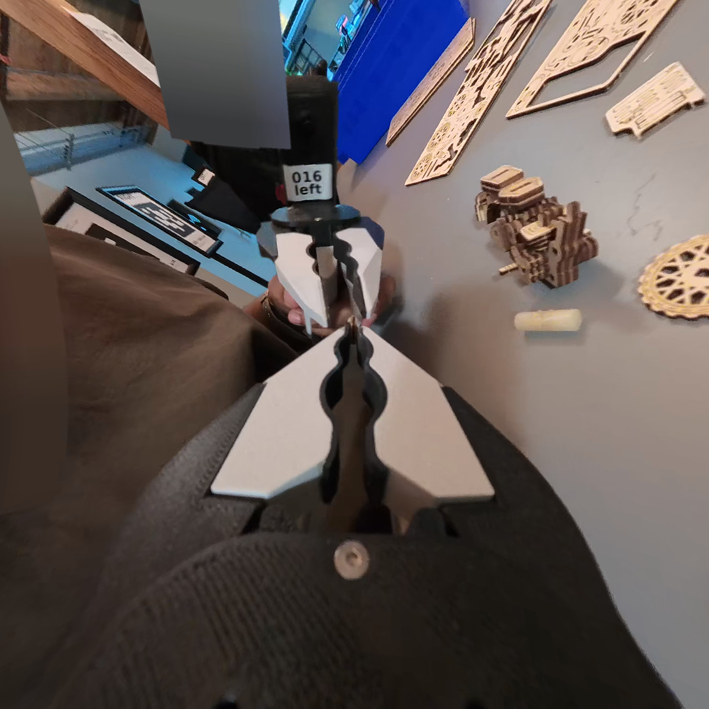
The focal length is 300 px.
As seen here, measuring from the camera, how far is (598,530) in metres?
0.098

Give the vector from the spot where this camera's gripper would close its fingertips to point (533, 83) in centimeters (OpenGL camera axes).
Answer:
(14.0, 19.8, -8.1)

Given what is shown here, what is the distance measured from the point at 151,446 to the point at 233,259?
4.770m

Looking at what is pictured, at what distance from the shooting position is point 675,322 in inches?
4.11

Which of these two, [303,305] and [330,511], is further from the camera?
[330,511]

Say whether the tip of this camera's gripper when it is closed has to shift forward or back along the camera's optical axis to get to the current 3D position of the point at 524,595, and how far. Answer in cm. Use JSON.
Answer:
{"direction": "back", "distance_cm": 10.7}

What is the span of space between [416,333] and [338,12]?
681.0 centimetres

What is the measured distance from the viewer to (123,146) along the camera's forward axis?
4.567 metres

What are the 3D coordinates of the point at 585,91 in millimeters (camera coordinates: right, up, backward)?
(141, 161, -182)

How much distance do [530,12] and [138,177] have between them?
574.2 centimetres

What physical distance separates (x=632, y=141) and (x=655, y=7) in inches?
3.84

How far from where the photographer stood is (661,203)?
0.408 feet

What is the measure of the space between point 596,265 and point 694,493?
3.77 inches

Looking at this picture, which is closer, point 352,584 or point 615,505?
point 352,584

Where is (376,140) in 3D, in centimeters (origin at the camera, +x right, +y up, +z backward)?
(4.3, 41.7, -58.1)

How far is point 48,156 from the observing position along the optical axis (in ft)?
10.819

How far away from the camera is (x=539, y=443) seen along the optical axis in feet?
0.403

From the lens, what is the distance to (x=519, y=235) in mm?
145

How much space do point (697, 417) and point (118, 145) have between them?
648.3 centimetres

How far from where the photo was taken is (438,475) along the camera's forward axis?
0.222 ft

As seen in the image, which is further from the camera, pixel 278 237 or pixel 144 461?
pixel 278 237

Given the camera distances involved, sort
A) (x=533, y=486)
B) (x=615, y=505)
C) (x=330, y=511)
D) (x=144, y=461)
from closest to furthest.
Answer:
(x=533, y=486) → (x=615, y=505) → (x=144, y=461) → (x=330, y=511)

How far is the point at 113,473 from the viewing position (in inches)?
6.20

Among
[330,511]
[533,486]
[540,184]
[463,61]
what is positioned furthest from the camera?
[463,61]

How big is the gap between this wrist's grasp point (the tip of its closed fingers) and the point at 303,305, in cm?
3.2

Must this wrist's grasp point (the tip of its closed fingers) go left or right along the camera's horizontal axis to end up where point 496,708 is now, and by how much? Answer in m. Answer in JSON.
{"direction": "right", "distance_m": 0.017}

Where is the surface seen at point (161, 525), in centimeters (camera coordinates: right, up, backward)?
(-3.8, -3.3, -5.8)
